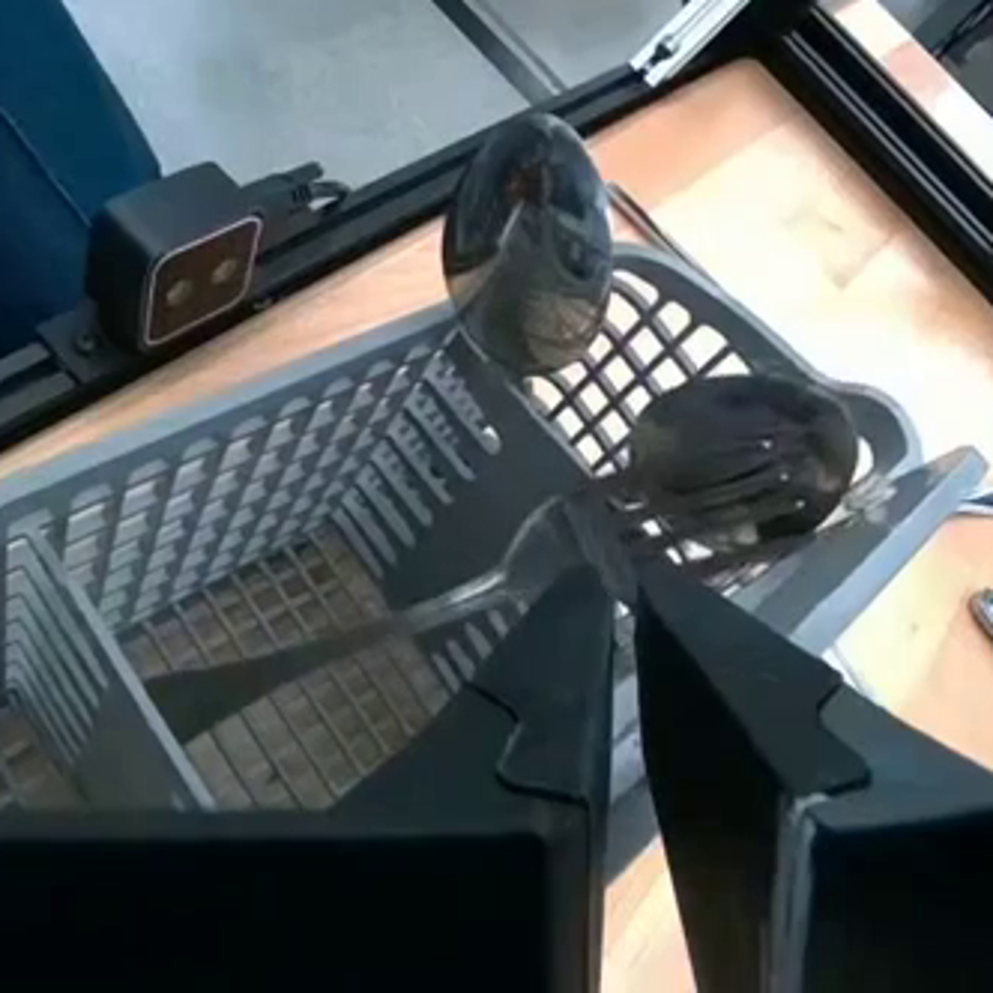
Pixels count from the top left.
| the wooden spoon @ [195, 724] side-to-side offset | no wooden spoon in this image |
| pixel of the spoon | [530, 246] |
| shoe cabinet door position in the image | no shoe cabinet door visible |
